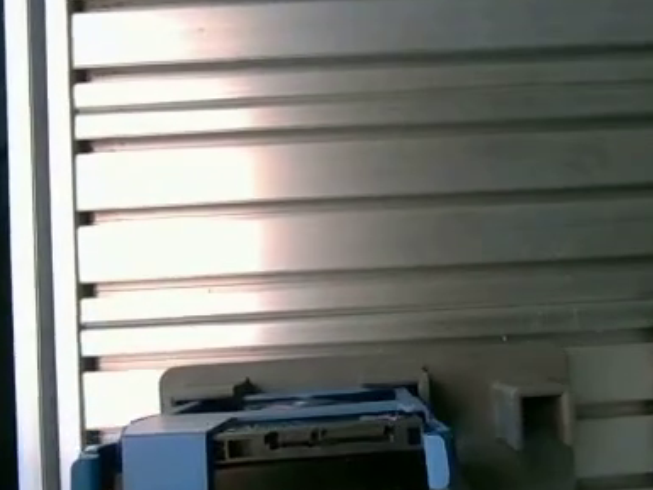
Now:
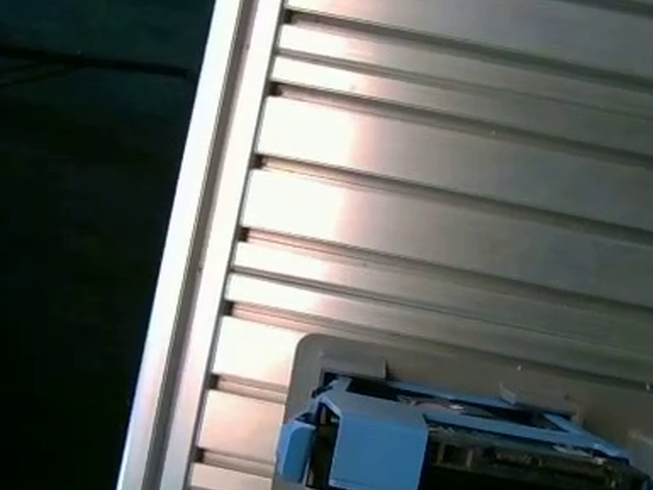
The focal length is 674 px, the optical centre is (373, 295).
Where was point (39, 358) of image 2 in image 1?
out of view
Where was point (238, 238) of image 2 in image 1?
[81, 295]
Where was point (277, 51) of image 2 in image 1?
[76, 111]
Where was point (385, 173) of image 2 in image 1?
[208, 200]
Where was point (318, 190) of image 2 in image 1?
[147, 231]
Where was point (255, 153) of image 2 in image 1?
[78, 211]
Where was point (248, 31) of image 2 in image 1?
[43, 98]
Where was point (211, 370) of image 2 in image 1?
[85, 427]
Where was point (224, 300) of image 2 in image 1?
[83, 357]
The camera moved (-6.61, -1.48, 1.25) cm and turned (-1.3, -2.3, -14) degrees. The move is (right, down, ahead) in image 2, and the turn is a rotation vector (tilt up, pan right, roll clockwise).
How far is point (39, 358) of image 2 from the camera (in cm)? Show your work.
Match in image 1: out of view, so can't triangulate
Depth ≈ 116.4 cm
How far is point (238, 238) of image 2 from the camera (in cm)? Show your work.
Match in image 1: (81, 295)
Lens distortion: small
Without the rotation = (81, 295) rotated by (1.3, 2.3, 14) degrees = (122, 214)
Parallax in x = 122 - 238 = -116 px
Pixels from centre = 122 - 373 = -251 px
Depth = (focal length × move right - pixels from centre × move ahead) / parallax = (674 × (-6.61) - (-251) × 1.25) / (-116) = (-4455.14 - (-313.75)) / (-116) = -4141.39 / (-116) = 35.7 cm
